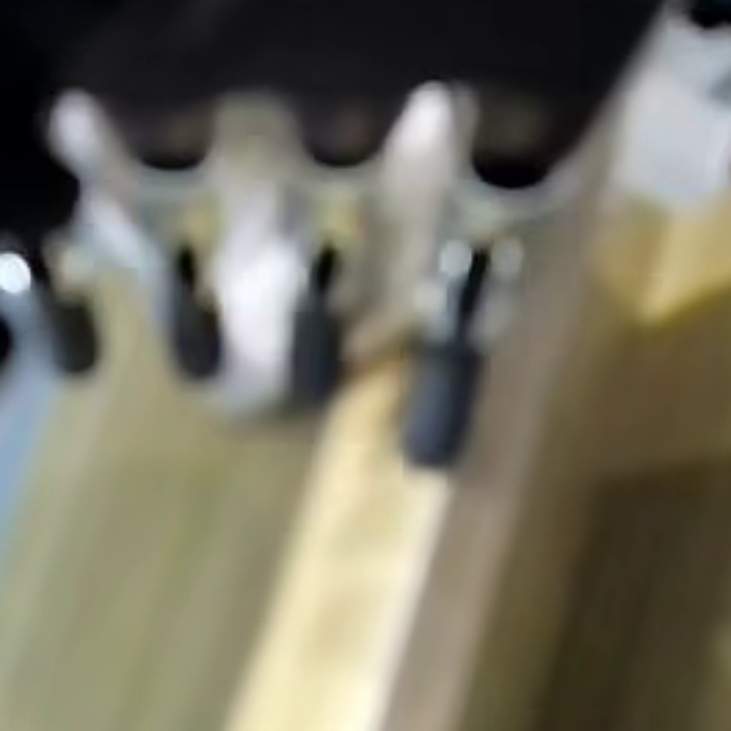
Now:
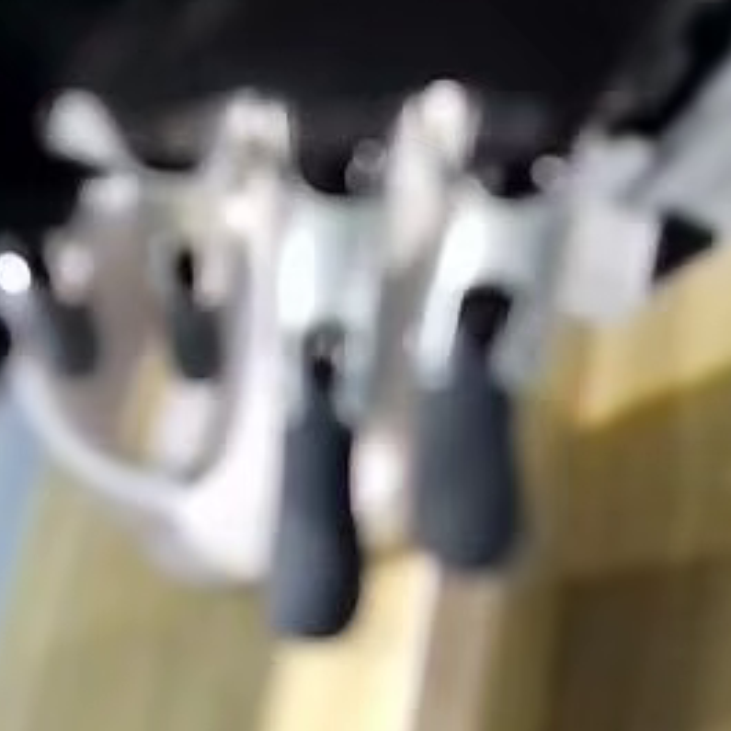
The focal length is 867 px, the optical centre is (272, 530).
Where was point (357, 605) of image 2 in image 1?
moved
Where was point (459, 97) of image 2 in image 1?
on the gripper
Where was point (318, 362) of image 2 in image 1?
moved
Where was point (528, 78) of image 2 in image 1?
on the gripper
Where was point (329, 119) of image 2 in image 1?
on the gripper
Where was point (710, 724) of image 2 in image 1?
out of view
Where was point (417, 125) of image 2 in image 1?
on the gripper
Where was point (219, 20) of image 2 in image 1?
on the gripper
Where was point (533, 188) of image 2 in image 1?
on the gripper
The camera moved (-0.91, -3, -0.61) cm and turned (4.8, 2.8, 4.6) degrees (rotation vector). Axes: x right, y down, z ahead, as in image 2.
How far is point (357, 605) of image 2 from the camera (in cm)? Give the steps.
Same point in image 1: it moved, so can't triangulate
Estimated depth ≈ 13.9 cm
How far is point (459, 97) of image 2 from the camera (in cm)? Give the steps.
Same point in image 1: it moves with the camera, so can't triangulate
Estimated depth ≈ 7.7 cm
